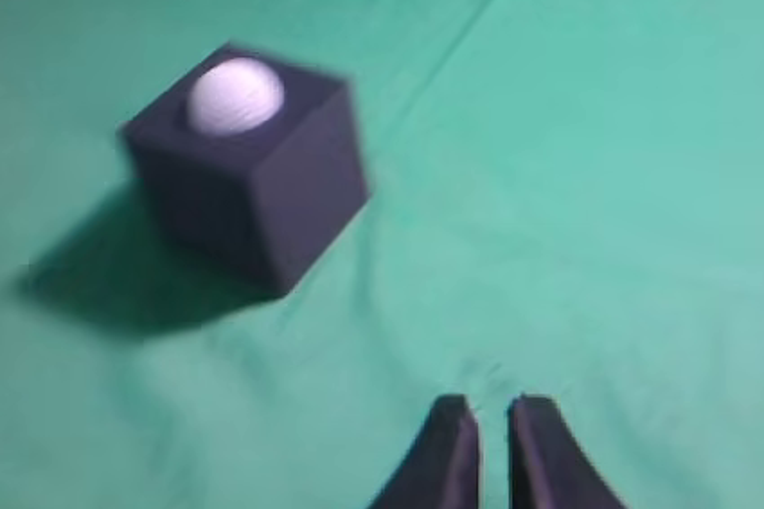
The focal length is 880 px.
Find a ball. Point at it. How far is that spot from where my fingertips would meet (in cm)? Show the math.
Where the fingertips would meet: pixel (484, 388), depth: about 12.1 cm
Ball: pixel (236, 94), depth: about 40.8 cm
Forward = object depth - fingertip depth = 40.8 - 12.1 = 28.7 cm
Right of the fingertips: about -11.7 cm
Down from the fingertips: about -7.6 cm
Total distance = sqrt(forward^2 + right^2 + down^2) = sqrt(28.7^2 + (-11.7)^2 + (-7.6)^2) = 31.9 cm
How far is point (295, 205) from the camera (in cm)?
42.4
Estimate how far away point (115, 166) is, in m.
0.53
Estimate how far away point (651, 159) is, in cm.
49.5
